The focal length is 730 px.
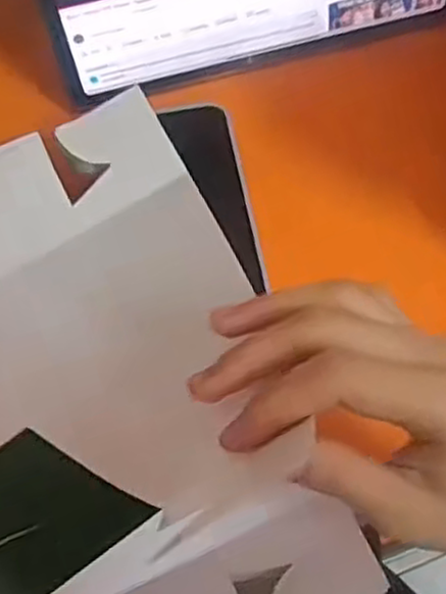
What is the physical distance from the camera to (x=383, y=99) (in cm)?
42.0

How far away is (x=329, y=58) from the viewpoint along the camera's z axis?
0.459m

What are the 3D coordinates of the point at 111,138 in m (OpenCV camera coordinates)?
(-0.056, -0.081, 0.381)

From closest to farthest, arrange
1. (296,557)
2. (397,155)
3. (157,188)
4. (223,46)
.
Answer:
(296,557), (157,188), (397,155), (223,46)

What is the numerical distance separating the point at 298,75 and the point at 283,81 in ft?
0.034

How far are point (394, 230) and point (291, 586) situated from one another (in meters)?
0.198

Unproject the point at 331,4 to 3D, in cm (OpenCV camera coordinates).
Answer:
(6.7, -17.9, 44.6)

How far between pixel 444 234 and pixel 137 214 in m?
0.165

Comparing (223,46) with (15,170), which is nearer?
(15,170)

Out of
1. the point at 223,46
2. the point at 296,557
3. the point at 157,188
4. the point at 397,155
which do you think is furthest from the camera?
the point at 223,46

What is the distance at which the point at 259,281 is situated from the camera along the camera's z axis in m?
0.384

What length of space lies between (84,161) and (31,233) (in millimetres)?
46

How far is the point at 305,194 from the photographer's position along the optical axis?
412mm

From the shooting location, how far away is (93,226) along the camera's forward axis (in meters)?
0.377

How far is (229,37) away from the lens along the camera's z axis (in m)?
0.444

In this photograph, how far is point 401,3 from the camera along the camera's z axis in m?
0.456

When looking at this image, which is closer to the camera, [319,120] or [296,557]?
[296,557]

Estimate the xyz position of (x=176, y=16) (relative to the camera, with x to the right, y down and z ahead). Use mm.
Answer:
(-26, -162, 426)

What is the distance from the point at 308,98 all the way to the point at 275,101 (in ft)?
0.067

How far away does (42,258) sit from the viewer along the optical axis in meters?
0.377

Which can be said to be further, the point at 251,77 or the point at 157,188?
the point at 251,77

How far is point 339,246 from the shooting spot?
402mm

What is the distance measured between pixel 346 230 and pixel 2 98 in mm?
236
